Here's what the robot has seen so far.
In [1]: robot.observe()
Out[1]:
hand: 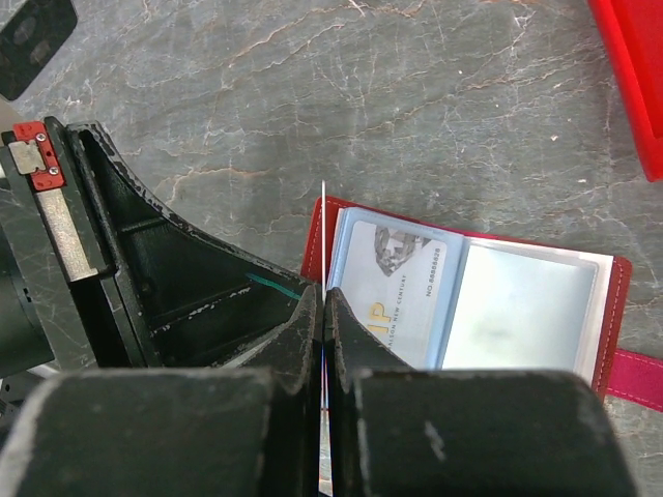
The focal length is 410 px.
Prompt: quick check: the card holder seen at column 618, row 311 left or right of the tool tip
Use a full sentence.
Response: Relative to the end effector, the card holder seen at column 618, row 311 falls on the right.

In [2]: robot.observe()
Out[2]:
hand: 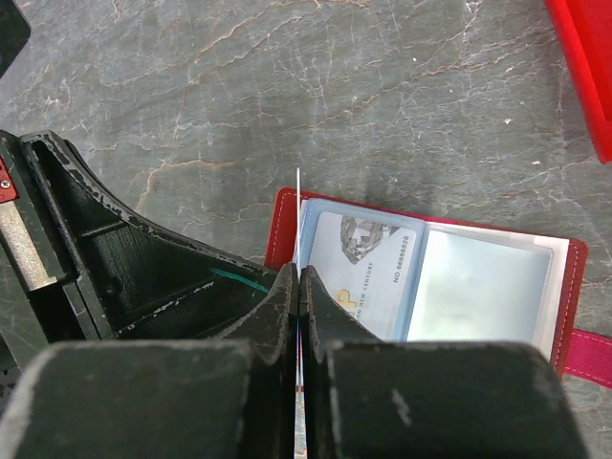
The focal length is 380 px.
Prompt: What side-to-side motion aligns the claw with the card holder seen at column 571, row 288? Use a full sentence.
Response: To line the gripper up with the card holder seen at column 571, row 288, it needs to move 12.9 centimetres right.

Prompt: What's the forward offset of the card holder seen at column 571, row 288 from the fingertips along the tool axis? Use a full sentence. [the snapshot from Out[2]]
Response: Depth-wise, along the approach, the card holder seen at column 571, row 288 lies in front of the fingers by 0.8 centimetres.

